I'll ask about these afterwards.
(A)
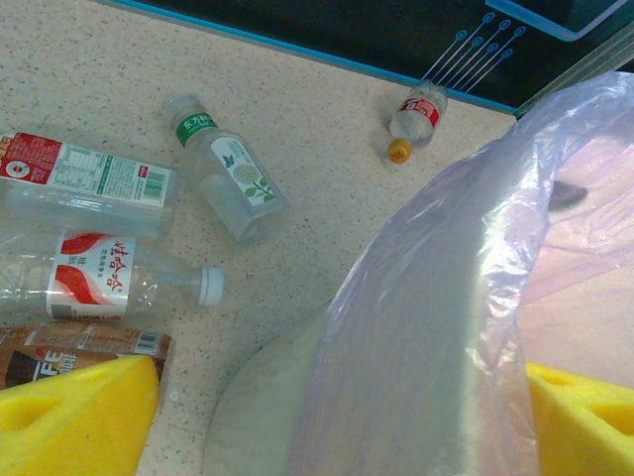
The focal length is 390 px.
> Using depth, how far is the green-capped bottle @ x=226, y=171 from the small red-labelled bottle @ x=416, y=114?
Approx. 290mm.
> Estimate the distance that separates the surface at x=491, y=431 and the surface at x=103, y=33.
Approx. 504mm.
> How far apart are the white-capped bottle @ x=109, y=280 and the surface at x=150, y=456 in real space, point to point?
Approx. 138mm.
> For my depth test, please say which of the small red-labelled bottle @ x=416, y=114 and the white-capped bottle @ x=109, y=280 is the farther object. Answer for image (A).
The small red-labelled bottle.
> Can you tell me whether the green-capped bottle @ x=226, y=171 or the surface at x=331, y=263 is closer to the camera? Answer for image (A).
The green-capped bottle @ x=226, y=171.
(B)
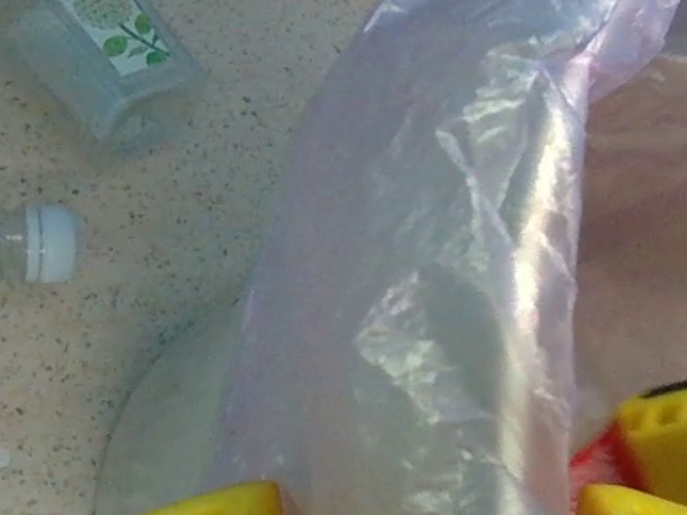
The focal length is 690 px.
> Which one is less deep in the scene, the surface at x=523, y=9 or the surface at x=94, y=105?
The surface at x=523, y=9.
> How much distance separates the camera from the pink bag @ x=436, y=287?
Approx. 64mm.
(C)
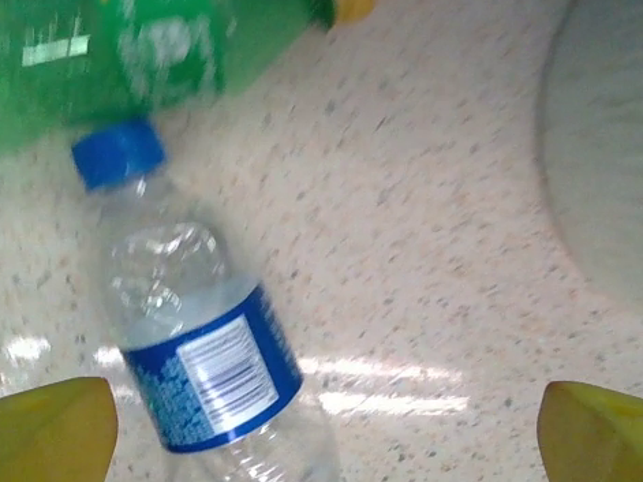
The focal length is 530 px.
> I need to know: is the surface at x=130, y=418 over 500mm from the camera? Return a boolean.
False
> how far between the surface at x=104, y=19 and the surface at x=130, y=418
Approx. 158mm.
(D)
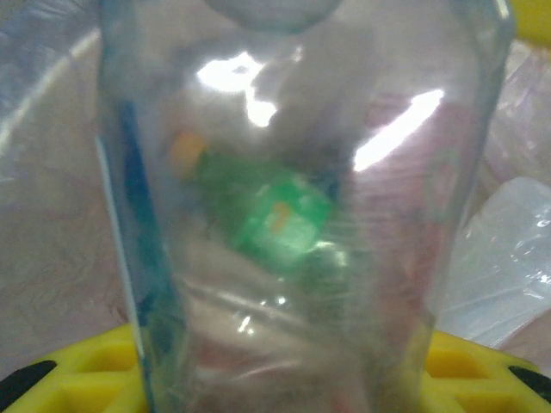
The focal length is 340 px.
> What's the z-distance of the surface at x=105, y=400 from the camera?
Approx. 55mm.
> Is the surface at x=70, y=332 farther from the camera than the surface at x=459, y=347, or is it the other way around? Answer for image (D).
The surface at x=70, y=332.
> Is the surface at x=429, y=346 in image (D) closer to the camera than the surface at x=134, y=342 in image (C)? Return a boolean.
True
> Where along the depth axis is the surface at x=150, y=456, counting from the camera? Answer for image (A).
Approx. 287mm.
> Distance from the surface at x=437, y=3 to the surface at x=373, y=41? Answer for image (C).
Approx. 36mm.
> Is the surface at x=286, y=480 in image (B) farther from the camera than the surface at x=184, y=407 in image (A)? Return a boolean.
False
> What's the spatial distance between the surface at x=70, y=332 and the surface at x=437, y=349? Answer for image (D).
Approx. 203mm.
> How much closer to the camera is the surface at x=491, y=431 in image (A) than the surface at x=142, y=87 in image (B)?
246mm.
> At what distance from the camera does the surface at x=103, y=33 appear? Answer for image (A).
Approx. 413mm.
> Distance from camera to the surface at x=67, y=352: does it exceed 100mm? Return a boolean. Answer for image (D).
False
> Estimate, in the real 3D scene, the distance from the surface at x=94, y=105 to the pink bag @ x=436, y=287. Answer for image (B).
Approx. 287mm.
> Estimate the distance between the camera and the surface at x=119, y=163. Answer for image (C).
Approx. 178mm.
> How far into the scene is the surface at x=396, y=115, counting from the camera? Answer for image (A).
Approx. 531mm.
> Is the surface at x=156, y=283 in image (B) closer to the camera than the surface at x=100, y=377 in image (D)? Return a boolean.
False
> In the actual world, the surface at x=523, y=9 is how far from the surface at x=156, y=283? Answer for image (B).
Approx. 306mm.
